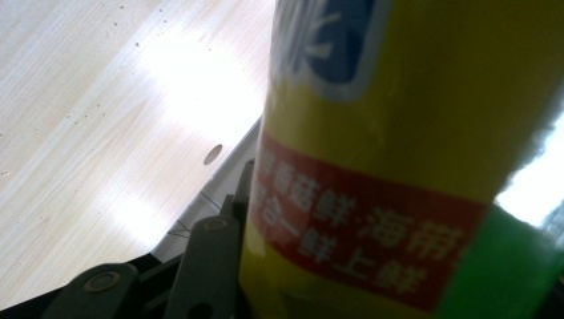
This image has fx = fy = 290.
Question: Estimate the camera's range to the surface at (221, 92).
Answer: The surface at (221, 92) sits about 40.5 cm away.

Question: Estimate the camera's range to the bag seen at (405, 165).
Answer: The bag seen at (405, 165) sits about 4.8 cm away.

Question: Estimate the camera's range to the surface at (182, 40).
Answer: The surface at (182, 40) sits about 27.1 cm away.

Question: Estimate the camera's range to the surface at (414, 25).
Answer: The surface at (414, 25) sits about 4.4 cm away.

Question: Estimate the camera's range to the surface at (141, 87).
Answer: The surface at (141, 87) sits about 26.8 cm away.

